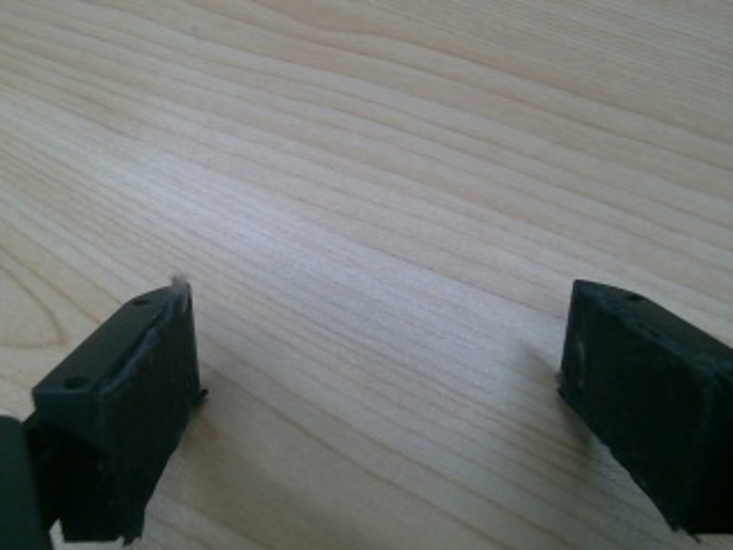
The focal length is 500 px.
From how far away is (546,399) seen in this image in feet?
0.367

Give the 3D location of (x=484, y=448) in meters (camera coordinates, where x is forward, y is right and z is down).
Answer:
(0.106, 0.025, 0.036)

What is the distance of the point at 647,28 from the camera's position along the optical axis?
0.585 ft

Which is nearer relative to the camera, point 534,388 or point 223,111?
point 534,388

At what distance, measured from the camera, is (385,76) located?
158 mm

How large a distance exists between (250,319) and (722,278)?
0.387 feet

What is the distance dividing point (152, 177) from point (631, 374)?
121mm

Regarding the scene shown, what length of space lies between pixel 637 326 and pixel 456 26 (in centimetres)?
13.5

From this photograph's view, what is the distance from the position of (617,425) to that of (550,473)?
29 millimetres

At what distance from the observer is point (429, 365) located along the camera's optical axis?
114 millimetres

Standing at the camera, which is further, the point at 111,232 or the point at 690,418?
the point at 111,232

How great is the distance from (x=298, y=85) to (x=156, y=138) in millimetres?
46

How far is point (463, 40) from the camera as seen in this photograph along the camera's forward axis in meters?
0.170

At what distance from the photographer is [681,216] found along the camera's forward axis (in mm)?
139

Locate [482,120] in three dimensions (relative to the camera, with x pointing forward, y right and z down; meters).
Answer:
(0.151, 0.034, -0.046)

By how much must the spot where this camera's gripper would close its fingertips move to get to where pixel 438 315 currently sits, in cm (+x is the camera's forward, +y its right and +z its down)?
(0.7, 1.5, 0.3)

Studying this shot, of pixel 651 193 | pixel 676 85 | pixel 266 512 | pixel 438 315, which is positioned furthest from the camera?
pixel 676 85

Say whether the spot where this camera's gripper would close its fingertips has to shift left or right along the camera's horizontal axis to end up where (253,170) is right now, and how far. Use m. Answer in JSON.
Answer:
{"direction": "left", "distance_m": 0.034}

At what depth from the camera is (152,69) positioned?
0.154 meters

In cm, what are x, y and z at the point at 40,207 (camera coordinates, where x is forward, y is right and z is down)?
(12.7, -8.7, -1.8)

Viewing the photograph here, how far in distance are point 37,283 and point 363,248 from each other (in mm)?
81

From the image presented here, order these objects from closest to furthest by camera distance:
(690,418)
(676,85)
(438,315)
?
1. (690,418)
2. (438,315)
3. (676,85)

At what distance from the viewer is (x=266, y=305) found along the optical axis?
11.8 cm

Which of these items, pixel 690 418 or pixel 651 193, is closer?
pixel 690 418

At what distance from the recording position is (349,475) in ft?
0.332

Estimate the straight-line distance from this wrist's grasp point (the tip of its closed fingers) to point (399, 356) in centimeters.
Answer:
1.3

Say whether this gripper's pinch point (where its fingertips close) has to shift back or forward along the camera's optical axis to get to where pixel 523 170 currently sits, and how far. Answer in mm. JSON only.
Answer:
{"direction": "forward", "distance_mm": 30}
